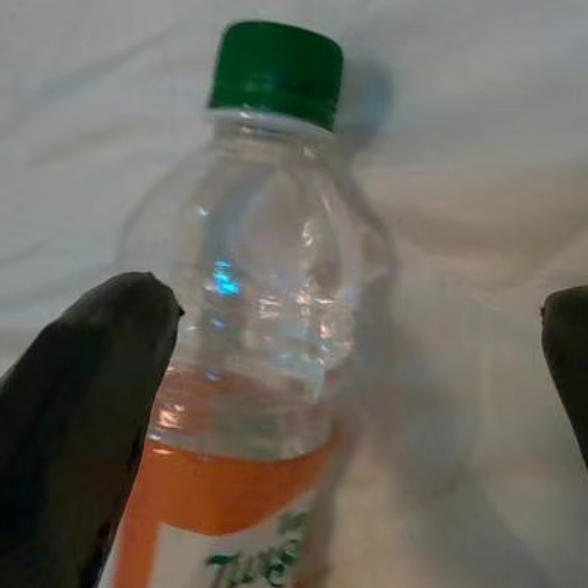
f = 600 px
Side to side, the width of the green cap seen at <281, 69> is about 18 millimetres.
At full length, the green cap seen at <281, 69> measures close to 27 millimetres.
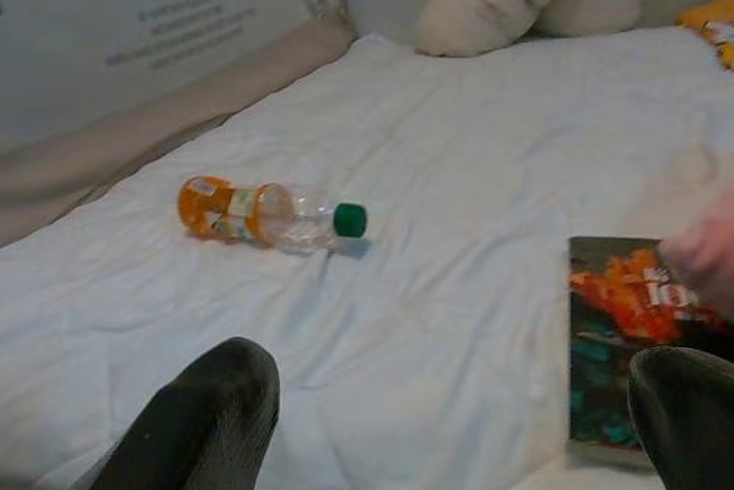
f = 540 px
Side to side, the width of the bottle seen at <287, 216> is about 58 millimetres.
